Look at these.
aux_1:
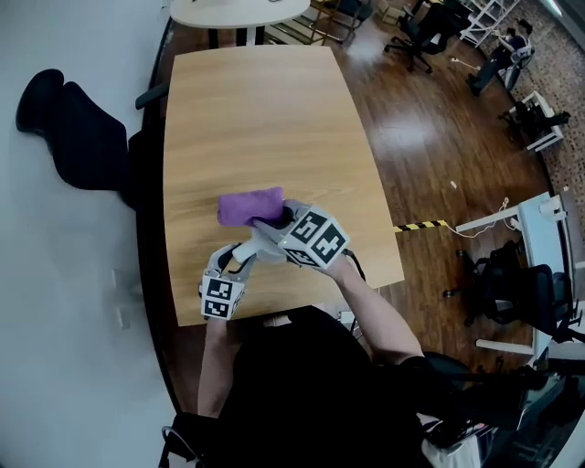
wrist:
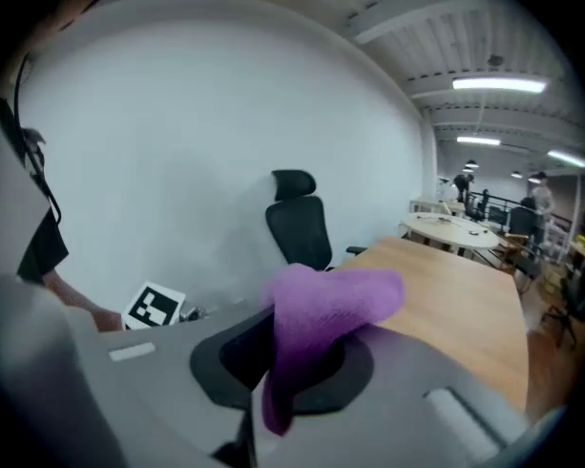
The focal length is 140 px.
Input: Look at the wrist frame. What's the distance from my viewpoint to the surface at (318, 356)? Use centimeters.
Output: The picture puts the surface at (318, 356) at a depth of 6.4 centimetres.
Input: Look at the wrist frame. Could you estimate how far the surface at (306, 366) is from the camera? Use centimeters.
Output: Relative to the camera, the surface at (306, 366) sits at a depth of 6.6 centimetres.
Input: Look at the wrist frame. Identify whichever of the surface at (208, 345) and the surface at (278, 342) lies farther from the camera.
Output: Comparing the surface at (208, 345) with the surface at (278, 342), the object at greater depth is the surface at (278, 342).
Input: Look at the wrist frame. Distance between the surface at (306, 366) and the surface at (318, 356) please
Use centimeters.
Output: The real-world distance between the surface at (306, 366) and the surface at (318, 356) is approximately 1.2 centimetres.
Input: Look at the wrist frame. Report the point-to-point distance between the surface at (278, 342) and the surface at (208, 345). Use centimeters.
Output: The real-world distance between the surface at (278, 342) and the surface at (208, 345) is approximately 4.1 centimetres.
